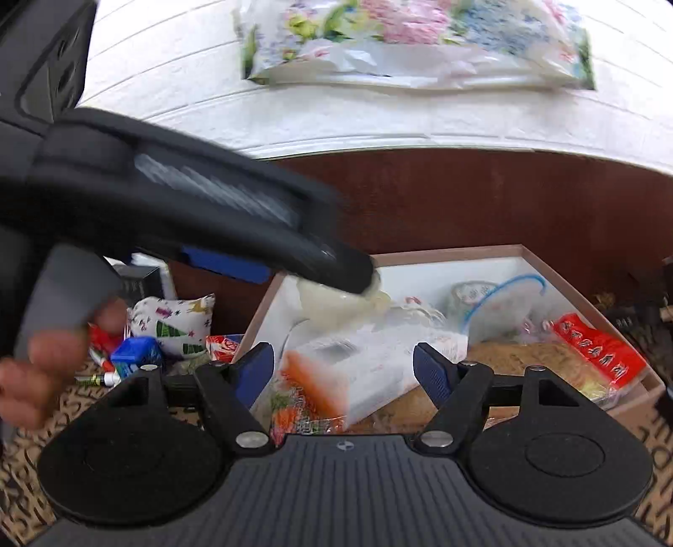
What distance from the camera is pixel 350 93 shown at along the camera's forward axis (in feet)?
1.074

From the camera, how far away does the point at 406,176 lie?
33.8 cm

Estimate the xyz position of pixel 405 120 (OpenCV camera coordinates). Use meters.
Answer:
(0.071, -0.177, 0.337)

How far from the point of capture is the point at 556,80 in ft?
0.880

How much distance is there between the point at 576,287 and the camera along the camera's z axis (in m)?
0.366

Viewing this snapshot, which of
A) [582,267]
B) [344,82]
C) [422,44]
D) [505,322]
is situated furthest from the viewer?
[582,267]

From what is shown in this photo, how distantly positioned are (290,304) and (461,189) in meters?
0.234

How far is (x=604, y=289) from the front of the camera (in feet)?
1.189

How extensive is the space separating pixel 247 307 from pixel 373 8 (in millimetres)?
406

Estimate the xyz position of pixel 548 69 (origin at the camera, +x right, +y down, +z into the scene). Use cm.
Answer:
(24.1, -23.9, 25.6)

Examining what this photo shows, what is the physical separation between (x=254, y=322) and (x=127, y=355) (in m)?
0.207

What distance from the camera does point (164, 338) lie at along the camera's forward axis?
1.171 ft

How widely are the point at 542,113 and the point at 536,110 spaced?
1.1 cm

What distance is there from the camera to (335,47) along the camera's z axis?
27.8 cm

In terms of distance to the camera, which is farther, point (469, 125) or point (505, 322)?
point (469, 125)

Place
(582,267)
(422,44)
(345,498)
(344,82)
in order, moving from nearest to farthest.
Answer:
(345,498)
(422,44)
(344,82)
(582,267)

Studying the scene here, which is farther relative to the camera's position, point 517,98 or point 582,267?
point 582,267

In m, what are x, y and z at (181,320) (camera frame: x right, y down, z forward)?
(-0.212, 0.064, 0.366)

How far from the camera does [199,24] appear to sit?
287mm

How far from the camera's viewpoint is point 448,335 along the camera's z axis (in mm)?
218

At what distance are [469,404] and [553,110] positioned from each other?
1.403ft

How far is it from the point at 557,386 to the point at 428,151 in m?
0.306

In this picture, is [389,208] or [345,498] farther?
[389,208]
